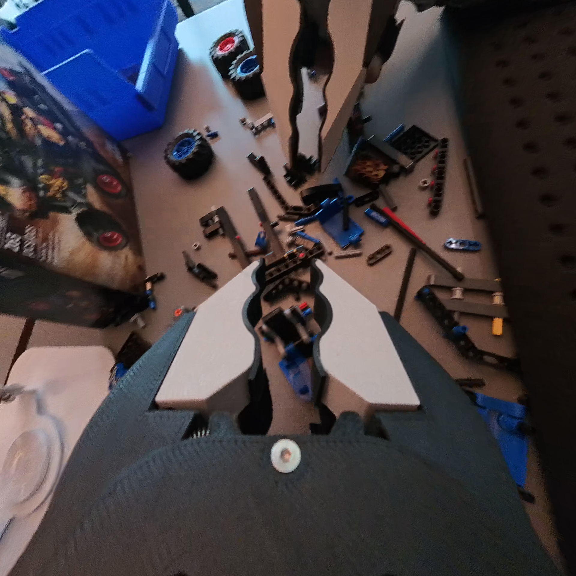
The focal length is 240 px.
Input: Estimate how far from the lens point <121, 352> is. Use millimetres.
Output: It's roughly 253 mm from the lens.
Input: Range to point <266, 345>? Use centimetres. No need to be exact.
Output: Close to 21 cm.
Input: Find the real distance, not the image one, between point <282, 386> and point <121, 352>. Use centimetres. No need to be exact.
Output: It comes to 18 cm.
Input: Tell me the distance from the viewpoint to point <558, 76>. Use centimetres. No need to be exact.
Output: About 18 cm.
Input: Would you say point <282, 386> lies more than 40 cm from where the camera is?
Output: nope
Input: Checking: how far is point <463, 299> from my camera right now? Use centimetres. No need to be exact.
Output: Maybe 18 cm.
